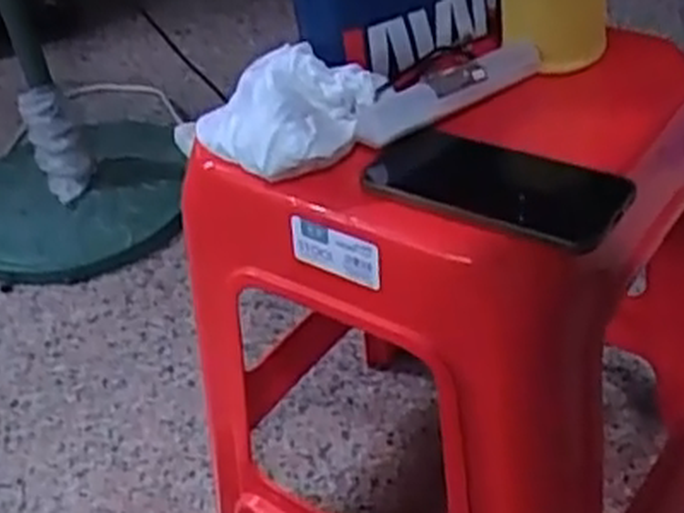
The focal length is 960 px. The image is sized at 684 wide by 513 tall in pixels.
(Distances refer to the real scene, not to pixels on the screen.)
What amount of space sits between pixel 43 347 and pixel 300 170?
0.76 meters

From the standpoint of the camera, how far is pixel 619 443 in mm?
1044

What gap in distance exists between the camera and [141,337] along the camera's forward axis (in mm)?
1252

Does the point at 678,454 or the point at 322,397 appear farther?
the point at 322,397

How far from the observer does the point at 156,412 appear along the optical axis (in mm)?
1154

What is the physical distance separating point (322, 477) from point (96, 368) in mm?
348

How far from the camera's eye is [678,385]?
1.02 m

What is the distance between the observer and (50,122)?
1373mm

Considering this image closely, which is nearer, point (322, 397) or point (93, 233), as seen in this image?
point (322, 397)

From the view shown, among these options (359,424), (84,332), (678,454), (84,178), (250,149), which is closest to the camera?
(250,149)

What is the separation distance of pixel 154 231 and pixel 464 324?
84.5 centimetres

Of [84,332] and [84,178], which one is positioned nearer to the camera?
[84,332]

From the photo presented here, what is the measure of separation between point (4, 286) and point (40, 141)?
219 millimetres

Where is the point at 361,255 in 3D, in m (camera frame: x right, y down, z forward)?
(0.012, -0.001, 0.610)

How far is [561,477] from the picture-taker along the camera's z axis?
0.72m

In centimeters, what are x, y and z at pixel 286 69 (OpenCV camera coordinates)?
(-3.8, -12.9, 66.3)

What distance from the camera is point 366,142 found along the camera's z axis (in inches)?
25.46

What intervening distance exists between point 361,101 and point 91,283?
0.81 m

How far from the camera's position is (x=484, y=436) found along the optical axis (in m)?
0.67

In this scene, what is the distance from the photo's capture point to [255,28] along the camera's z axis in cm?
201.8

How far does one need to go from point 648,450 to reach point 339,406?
1.147 feet

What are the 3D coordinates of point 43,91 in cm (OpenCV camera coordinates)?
(-42.0, -23.2, 134.4)

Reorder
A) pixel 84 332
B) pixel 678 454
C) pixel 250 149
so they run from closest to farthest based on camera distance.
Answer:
pixel 250 149, pixel 678 454, pixel 84 332
